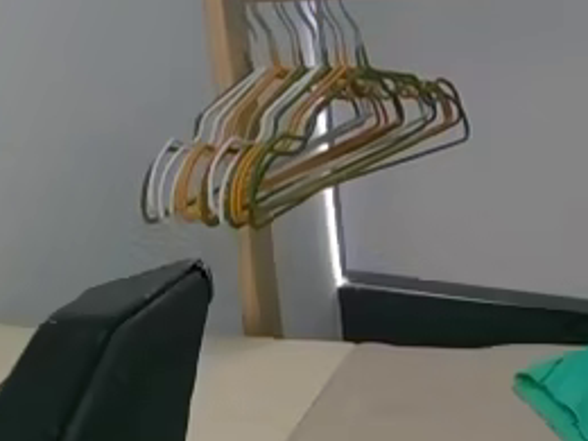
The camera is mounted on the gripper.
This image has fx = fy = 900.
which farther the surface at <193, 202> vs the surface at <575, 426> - The surface at <193, 202>
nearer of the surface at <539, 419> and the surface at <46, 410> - The surface at <46, 410>
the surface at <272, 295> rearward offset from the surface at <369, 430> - 23.6 centimetres
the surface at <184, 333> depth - 9.7 centimetres
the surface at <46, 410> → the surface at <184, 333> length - 2.8 centimetres
